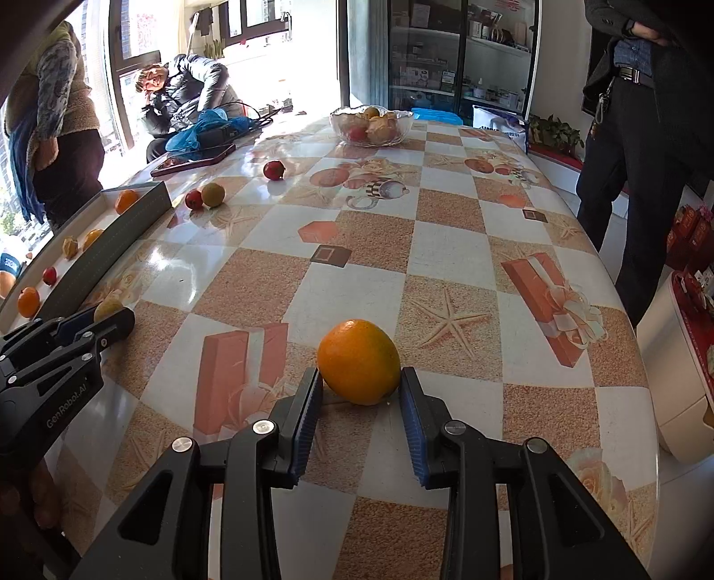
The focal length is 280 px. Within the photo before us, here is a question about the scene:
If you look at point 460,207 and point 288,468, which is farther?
point 460,207

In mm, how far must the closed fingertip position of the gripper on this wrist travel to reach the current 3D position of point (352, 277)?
70

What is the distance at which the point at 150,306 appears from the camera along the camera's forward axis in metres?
0.16

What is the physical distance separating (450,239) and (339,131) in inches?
10.08

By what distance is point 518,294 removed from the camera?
16.2cm

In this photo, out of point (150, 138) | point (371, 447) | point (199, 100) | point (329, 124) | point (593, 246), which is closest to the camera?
point (371, 447)

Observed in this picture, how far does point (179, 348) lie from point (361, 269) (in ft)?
0.41

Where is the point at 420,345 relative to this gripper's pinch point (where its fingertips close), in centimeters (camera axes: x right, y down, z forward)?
(3.1, -1.5, 1.2)

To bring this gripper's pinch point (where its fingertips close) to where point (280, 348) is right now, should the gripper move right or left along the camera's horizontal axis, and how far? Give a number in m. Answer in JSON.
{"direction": "left", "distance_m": 0.043}

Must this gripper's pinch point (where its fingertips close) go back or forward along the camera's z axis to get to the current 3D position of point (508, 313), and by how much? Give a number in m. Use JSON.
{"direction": "forward", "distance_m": 0.023}

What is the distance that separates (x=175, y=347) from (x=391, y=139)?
0.35 m

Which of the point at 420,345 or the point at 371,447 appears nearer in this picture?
the point at 371,447

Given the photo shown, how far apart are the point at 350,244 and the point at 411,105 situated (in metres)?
1.80

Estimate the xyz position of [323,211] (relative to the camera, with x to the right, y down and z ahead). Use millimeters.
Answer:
(-31, -80, 225)

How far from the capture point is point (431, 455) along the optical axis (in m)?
0.07

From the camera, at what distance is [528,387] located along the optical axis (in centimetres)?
12.1

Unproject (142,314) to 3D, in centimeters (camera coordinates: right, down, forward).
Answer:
(-15.7, 0.7, 15.3)

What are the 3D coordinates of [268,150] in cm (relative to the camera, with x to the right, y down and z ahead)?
(-13.6, -23.3, 35.1)

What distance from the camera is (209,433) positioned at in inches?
4.23

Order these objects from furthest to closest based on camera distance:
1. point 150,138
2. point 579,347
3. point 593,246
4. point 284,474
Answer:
point 150,138, point 593,246, point 579,347, point 284,474

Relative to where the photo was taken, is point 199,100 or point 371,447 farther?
point 199,100

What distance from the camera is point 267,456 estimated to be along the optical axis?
2.61 inches

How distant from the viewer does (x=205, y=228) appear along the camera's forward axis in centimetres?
21.7

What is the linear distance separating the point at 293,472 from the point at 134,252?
10.44 inches

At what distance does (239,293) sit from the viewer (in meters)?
0.17

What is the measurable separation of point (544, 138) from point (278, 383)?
2.21 meters

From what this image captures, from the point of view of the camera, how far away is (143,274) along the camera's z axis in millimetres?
180
